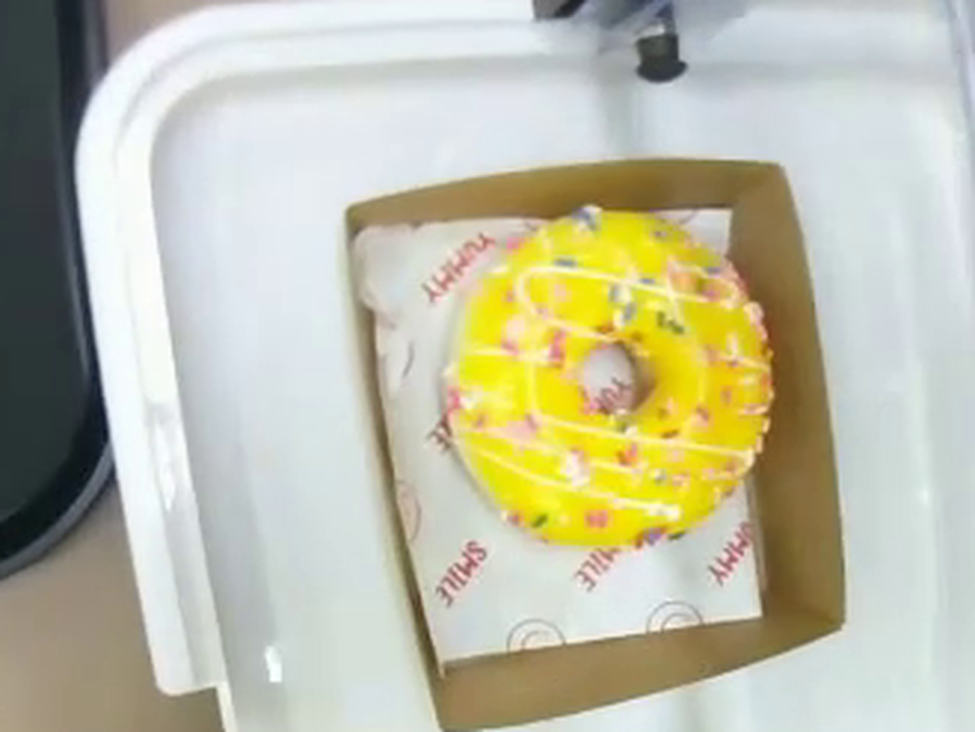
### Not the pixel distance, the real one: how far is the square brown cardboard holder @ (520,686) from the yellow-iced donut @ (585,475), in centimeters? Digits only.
6.5

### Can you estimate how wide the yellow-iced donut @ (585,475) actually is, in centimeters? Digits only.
8.9

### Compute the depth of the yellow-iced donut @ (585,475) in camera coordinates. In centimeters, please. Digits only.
28.3

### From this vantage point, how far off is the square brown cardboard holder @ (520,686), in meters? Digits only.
0.303

